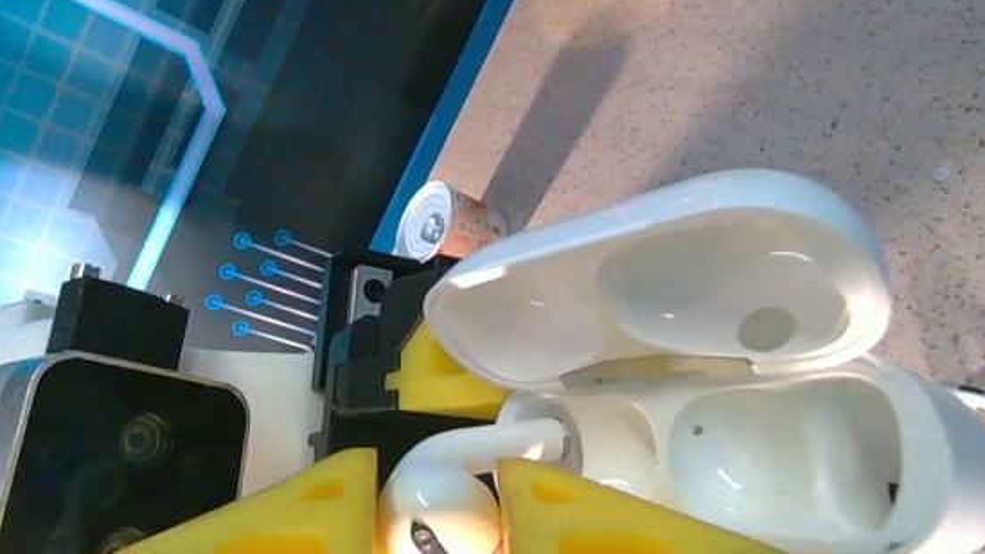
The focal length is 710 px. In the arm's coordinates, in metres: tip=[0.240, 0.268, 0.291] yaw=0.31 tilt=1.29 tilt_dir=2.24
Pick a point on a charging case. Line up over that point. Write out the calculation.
Charging case: at (694, 322)
Spot straight below the gripper: (442, 491)
Offset right in the picture ≈ 0.031 m
Offset up in the picture ≈ 0.018 m
Picture right, in the arm's axes = (cos(yaw), sin(yaw)) = (cos(0.31), sin(0.31)) = (0.952, 0.305)
Picture up, in the arm's axes = (-sin(yaw), cos(yaw)) = (-0.305, 0.952)
Move = offset right * picture right + offset up * picture up = 0.031 * (0.952, 0.305) + 0.018 * (-0.305, 0.952) = (0.024, 0.027) m
Goal = tip + move = (0.240, 0.268) + (0.024, 0.027) = (0.264, 0.295) m
Distance to move = sqrt(0.024^2 + 0.027^2) = 0.036 m
Already lined up (within 0.02 m)? 0.036 >= 0.02, so no
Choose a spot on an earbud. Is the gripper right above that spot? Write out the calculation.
Earbud: at (439, 518)
Spot straight below the gripper: (442, 491)
Offset right in the picture ≈ 0.007 m
Offset up in the picture ≈ -0.007 m
Picture right, in the arm's axes = (cos(yaw), sin(yaw)) = (cos(0.31), sin(0.31)) = (0.952, 0.305)
Picture up, in the arm's axes = (-sin(yaw), cos(yaw)) = (-0.305, 0.952)
Move = offset right * picture right + offset up * picture up = 0.007 * (0.952, 0.305) + (-0.007) * (-0.305, 0.952) = (0.009, -0.005) m
Goal = tip + move = (0.240, 0.268) + (0.009, -0.005) = (0.249, 0.263) m
Distance to move = sqrt(0.009^2 + (-0.005)^2) = 0.010 m
Lined up (within 0.02 m)? 0.010 < 0.02, so yes
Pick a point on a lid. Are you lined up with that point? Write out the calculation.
Lid: at (750, 267)
Spot straight below the gripper: (442, 491)
Offset right in the picture ≈ 0.043 m
Offset up in the picture ≈ 0.019 m
Picture right, in the arm's axes = (cos(yaw), sin(yaw)) = (cos(0.31), sin(0.31)) = (0.952, 0.305)
Picture up, in the arm's axes = (-sin(yaw), cos(yaw)) = (-0.305, 0.952)
Move = offset right * picture right + offset up * picture up = 0.043 * (0.952, 0.305) + 0.019 * (-0.305, 0.952) = (0.035, 0.031) m
Goal = tip + move = (0.240, 0.268) + (0.035, 0.031) = (0.275, 0.299) m
Distance to move = sqrt(0.035^2 + 0.031^2) = 0.047 m
Lined up (within 0.02 m)? 0.047 >= 0.02, so no
